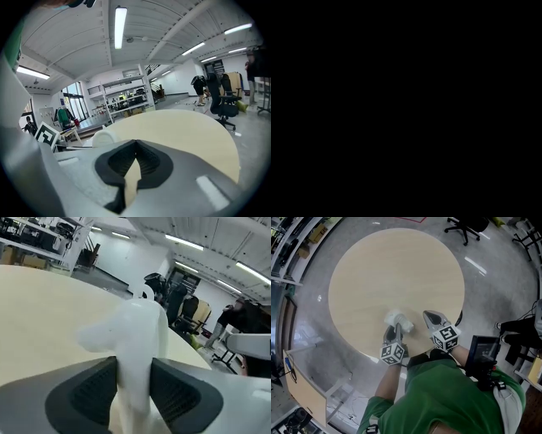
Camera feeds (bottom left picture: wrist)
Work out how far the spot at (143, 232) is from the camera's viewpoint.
3.91 metres
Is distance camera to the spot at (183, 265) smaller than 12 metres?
Yes
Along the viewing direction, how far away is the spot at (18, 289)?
0.29 metres
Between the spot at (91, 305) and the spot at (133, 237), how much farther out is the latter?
4.19 metres
